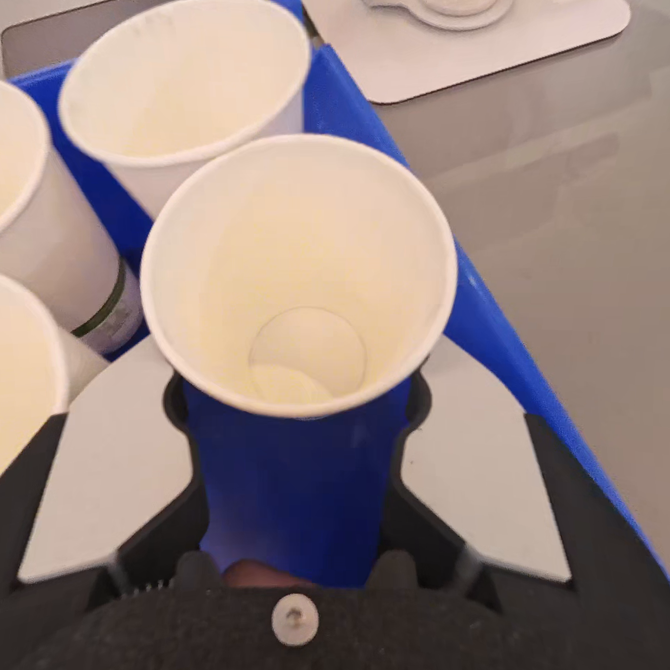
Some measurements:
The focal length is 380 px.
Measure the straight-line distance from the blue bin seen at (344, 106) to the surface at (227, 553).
0.204 m
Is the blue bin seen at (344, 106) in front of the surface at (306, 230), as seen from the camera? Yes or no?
no
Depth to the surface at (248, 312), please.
0.149 m
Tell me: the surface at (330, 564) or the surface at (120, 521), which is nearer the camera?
the surface at (120, 521)
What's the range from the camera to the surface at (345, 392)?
0.158 m
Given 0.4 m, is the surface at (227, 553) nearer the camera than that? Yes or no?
yes
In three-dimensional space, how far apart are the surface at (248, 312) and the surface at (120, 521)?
0.098 m
